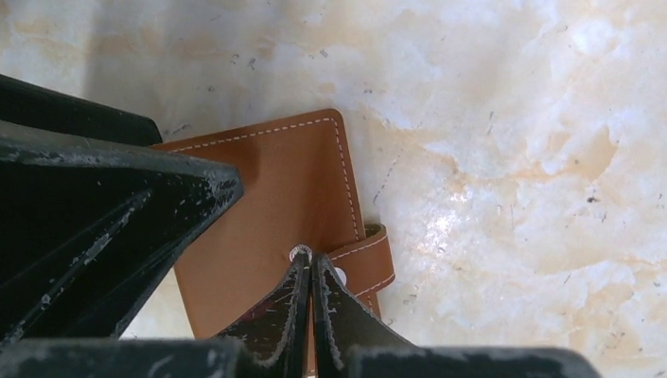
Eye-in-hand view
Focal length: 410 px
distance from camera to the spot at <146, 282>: 4 in.
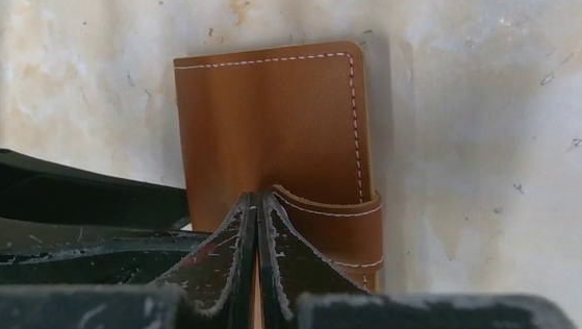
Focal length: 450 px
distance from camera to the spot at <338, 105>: 5 in.
